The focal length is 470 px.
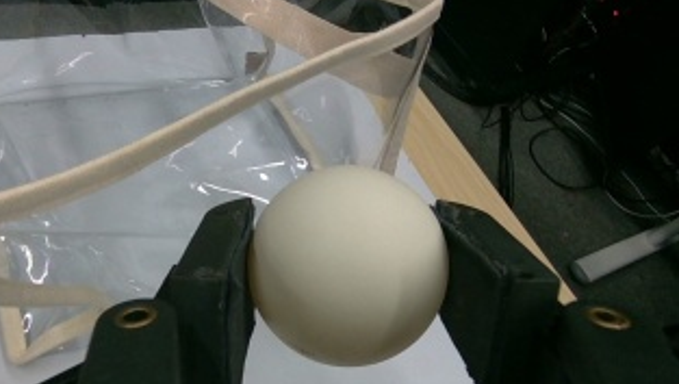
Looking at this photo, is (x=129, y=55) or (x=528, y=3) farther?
(x=528, y=3)

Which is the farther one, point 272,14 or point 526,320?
point 272,14

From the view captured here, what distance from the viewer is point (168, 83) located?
0.404 meters

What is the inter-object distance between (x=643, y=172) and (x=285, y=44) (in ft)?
5.546

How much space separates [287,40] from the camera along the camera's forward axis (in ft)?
0.968

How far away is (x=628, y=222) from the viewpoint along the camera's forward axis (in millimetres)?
1502

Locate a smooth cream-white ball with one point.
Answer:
(348, 265)

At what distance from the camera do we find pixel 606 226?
1.459 m

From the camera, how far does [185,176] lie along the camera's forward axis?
35.7cm

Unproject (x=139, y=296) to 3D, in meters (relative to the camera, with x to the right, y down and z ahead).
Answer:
(-0.129, 0.067, 0.293)

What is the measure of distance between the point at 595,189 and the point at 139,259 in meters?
1.555

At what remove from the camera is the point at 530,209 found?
140.3cm

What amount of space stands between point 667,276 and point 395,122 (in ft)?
4.892

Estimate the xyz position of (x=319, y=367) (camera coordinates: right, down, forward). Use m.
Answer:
(-0.013, 0.116, 0.306)

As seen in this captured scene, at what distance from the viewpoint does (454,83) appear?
5.264 ft

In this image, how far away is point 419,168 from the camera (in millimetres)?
474

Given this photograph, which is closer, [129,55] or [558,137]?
[129,55]

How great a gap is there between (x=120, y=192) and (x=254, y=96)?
0.705 feet
